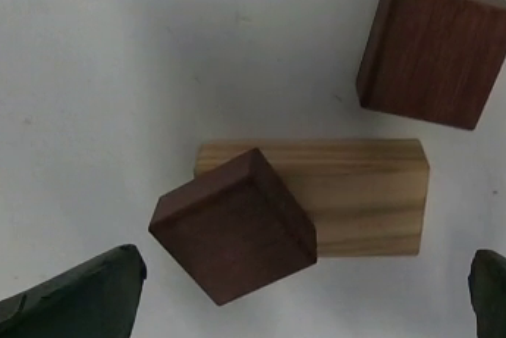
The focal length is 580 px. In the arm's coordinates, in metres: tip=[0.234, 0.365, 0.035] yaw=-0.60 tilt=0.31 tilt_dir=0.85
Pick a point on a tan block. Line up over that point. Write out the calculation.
Tan block: at (349, 193)
Going straight down, the gripper lands at: (303, 259)
Offset right in the image ≈ 0.012 m
Offset up in the image ≈ 0.016 m
Image right, in the arm's axes = (cos(yaw), sin(yaw)) = (cos(-0.60), sin(-0.60)) = (0.825, -0.565)
Image up, in the arm's axes = (-sin(yaw), cos(yaw)) = (0.565, 0.825)
Move = offset right × image right + offset up × image up = 0.012 × (0.825, -0.565) + 0.016 × (0.565, 0.825) = (0.019, 0.006) m
Target = tip + move = (0.234, 0.365) + (0.019, 0.006) = (0.253, 0.371) m
Distance to move = √(0.019² + 0.006²) = 0.01992 m
Lined up to begin with (within 0.02 m)? 0.01992 < 0.02, so yes
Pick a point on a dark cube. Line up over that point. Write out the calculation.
Dark cube: at (235, 224)
Going straight down, the gripper lands at: (303, 259)
Offset right in the image ≈ -0.015 m
Offset up in the image ≈ 0.018 m
Image right, in the arm's axes = (cos(yaw), sin(yaw)) = (cos(-0.60), sin(-0.60)) = (0.825, -0.565)
Image up, in the arm's axes = (-sin(yaw), cos(yaw)) = (0.565, 0.825)
Move = offset right × image right + offset up × image up = -0.015 × (0.825, -0.565) + 0.018 × (0.565, 0.825) = (-0.002, 0.023) m
Target = tip + move = (0.234, 0.365) + (-0.002, 0.023) = (0.232, 0.388) m
Distance to move = √((-0.002)² + 0.023²) = 0.023 m
Lined up to begin with (within 0.02 m)? 0.023 ≥ 0.02, so no
